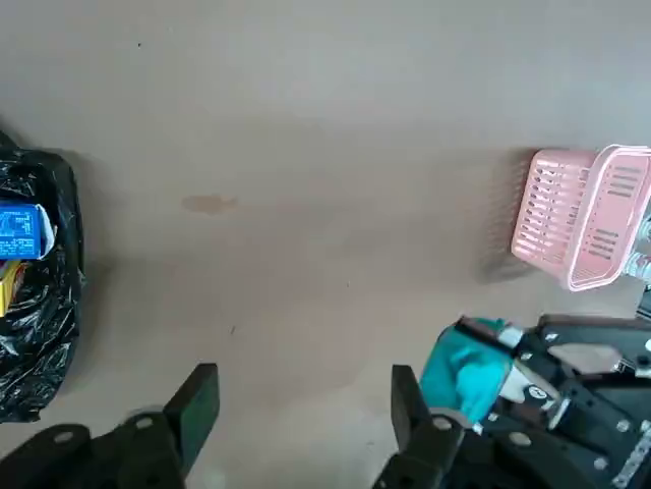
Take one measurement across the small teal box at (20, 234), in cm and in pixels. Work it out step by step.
Actual size: about 5.5 cm
Endpoints: (20, 204), (20, 258)
Size in the image = 258 - 204 = 54 px
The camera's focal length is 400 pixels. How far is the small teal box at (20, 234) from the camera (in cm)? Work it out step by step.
Distance from the camera = focal length * actual size / size in the image = 400 * 5.5 / 54 = 40.7 cm
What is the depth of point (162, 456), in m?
0.085
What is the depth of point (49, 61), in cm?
40.2
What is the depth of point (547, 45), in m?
0.708
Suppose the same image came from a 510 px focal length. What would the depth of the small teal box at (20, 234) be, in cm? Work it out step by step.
Distance from the camera = focal length * actual size / size in the image = 510 * 5.5 / 54 = 51.9 cm
